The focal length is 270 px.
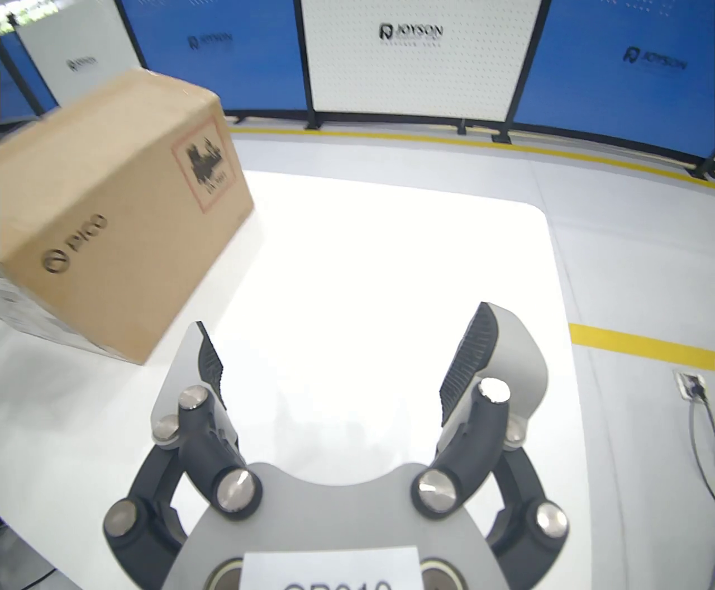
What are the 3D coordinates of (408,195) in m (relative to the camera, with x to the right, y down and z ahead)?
(0.103, -0.172, 0.461)

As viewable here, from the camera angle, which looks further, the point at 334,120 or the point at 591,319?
the point at 334,120

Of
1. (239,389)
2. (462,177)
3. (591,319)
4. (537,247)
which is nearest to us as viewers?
(239,389)

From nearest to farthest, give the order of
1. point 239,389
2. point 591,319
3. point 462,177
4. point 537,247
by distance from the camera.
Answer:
point 239,389 → point 537,247 → point 591,319 → point 462,177

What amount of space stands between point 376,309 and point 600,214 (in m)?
1.87

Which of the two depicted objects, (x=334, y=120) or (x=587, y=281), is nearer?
(x=587, y=281)

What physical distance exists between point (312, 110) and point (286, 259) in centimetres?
236.8

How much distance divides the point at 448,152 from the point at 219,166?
6.570 feet

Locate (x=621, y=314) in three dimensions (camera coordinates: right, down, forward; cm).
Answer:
(112.7, 7.0, 104.5)

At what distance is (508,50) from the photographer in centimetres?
163.0

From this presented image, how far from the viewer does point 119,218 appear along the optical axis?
23.5cm

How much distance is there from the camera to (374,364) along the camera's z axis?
0.29 meters

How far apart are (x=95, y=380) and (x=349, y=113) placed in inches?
98.44

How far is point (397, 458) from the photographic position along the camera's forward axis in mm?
235

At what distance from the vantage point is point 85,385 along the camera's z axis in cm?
28.9

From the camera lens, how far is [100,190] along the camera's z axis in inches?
8.33

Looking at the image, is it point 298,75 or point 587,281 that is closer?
point 587,281

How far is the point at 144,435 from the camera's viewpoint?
25.6 centimetres

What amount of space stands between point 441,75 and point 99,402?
250.4 centimetres

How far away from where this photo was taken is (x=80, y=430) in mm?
260

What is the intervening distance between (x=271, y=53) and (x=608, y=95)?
2430mm

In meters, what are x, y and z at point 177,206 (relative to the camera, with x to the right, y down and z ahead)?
(-0.188, -0.099, 0.293)

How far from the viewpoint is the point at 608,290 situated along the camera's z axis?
3.685 feet
